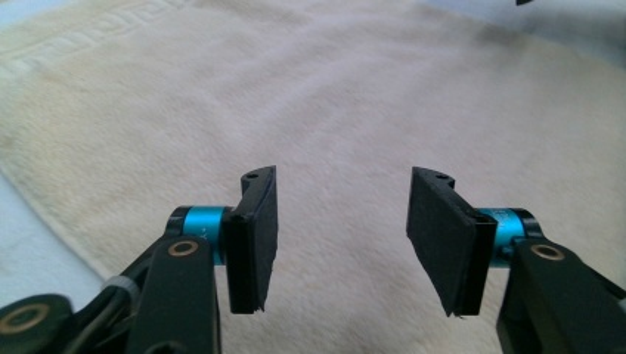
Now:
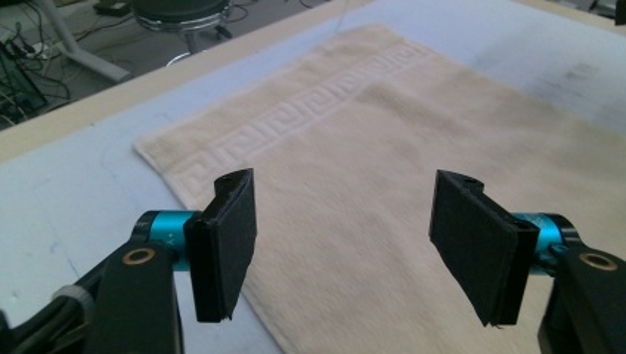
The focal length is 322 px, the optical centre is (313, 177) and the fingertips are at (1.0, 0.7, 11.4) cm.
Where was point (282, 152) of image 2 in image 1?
[96, 57]
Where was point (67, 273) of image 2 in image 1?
out of view
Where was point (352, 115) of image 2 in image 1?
[185, 19]
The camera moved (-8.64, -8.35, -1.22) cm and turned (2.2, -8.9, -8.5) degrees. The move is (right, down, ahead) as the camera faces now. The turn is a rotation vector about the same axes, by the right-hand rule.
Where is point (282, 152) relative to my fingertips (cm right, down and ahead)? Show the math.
In image 1: (96, 57)
Lens distortion: small
Corrected for the turn = (96, 57) rotated by (-2.2, 8.9, 8.5) degrees = (181, 56)
Shift in x = 181 - 282 = -101 px
Pixels from centre = 181 - 313 = -132 px
Depth = (focal length · move right - pixels from centre · move ahead) / shift = (322 · (-8.64) - (-132) · (-1.22)) / (-101) = (-2782.08 - 161.04) / (-101) = -2943.12 / (-101) = 29.1 cm
Right of the camera = (x - centre x) · depth / focal length = (282 - 313) · 29.1 / 322 = -2.8 cm
Down from the camera = (y - centre y) · depth / focal length = (152 - 177) · 29.1 / 322 = -2.3 cm
Offset = (right, down, depth) - fingertips = (-2.8, -2.3, 29.1) - (1.0, 0.7, 11.4) = (-3.8, -3.0, 17.7) cm
Would the fingertips close on that exact spot? no
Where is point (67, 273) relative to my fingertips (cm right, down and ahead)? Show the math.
In image 1: out of view, so can't triangulate
Depth by eye ≈ 21.3 cm
Right of the camera ≈ -16.5 cm
Down from the camera ≈ 6.5 cm
Offset = (right, down, depth) - fingertips = (-16.5, 6.5, 21.3) - (1.0, 0.7, 11.4) = (-17.5, 5.8, 9.9) cm
Would the fingertips close on that exact spot? no
